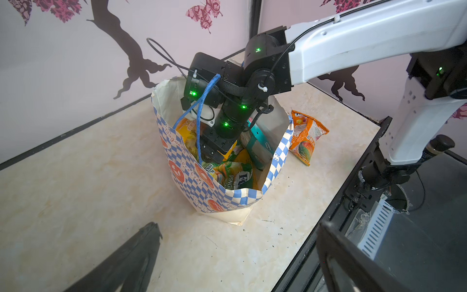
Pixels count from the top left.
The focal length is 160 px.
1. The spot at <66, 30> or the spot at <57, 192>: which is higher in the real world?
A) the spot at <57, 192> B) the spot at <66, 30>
B
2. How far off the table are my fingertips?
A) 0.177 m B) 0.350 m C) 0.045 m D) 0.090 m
B
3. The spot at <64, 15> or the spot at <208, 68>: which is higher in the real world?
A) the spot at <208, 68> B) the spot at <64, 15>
A
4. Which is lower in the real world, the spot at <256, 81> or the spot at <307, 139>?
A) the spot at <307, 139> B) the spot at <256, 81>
A
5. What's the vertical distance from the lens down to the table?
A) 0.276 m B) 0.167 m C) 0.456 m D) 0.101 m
C
